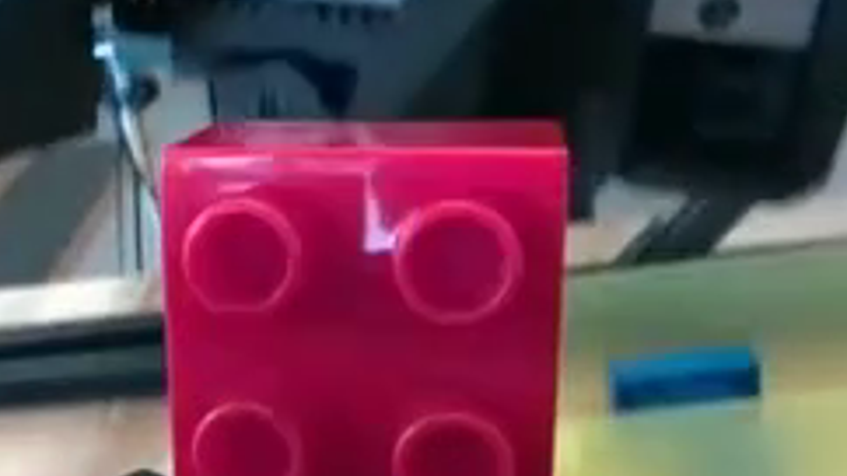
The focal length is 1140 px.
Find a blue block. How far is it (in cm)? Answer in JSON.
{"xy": [701, 376], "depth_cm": 47.8}
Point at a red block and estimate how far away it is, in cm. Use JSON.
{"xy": [365, 236], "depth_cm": 8.7}
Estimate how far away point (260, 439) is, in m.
0.09
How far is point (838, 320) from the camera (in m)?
0.52
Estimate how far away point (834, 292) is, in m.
0.51
